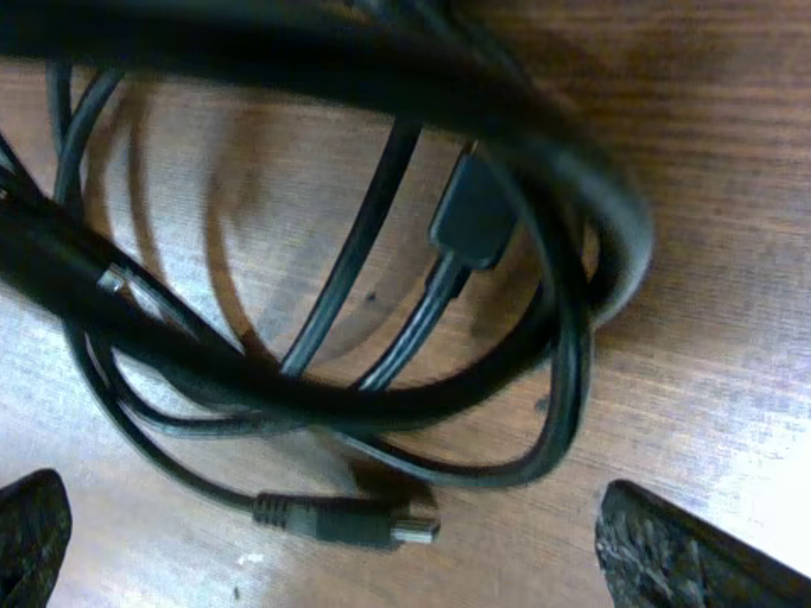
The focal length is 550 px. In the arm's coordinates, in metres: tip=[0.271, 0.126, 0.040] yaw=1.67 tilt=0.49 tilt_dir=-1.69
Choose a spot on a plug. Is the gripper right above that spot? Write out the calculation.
Plug: at (360, 522)
Going straight down, the gripper lands at: (434, 381)
Error right in the image ≈ -0.015 m
Error up in the image ≈ -0.042 m
Image right, in the arm's axes = (cos(yaw), sin(yaw)) = (cos(1.67), sin(1.67)) = (-0.099, 0.995)
Image up, in the arm's axes = (-sin(yaw), cos(yaw)) = (-0.995, -0.099)
Move = error right · image right + error up · image up = -0.015 · (-0.099, 0.995) + (-0.042) · (-0.995, -0.099) = (0.043, -0.011) m
Target = tip + move = (0.271, 0.126) + (0.043, -0.011) = (0.314, 0.115) m
Length of the move = √(0.043² + (-0.011)²) = 0.044 m
Lined up (within 0.02 m)? 0.044 ≥ 0.02, so no
